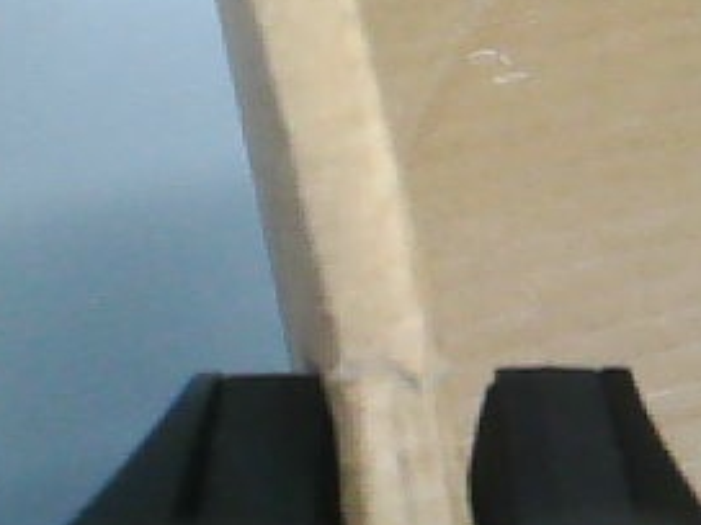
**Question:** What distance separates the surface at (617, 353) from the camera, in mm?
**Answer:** 293 millimeters

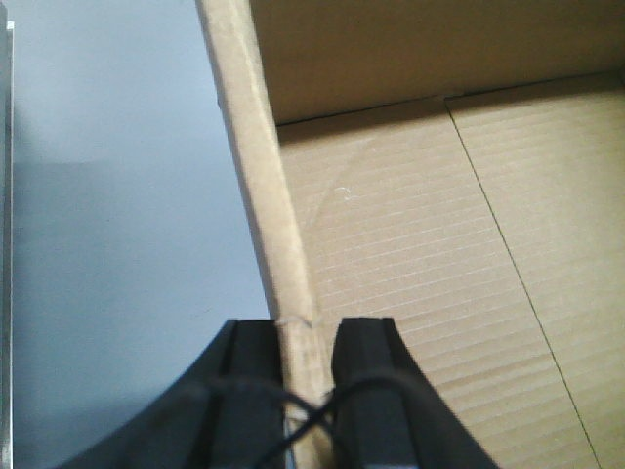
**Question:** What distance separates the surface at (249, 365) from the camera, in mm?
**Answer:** 95 millimeters

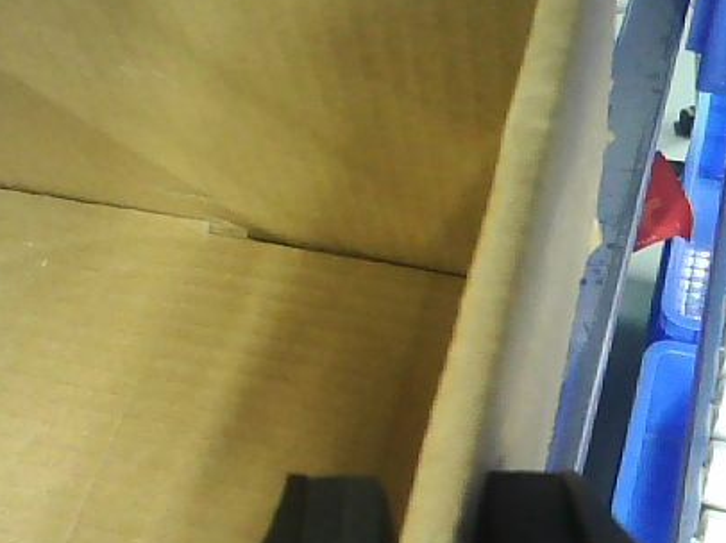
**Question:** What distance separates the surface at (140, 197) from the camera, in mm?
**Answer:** 340 millimeters

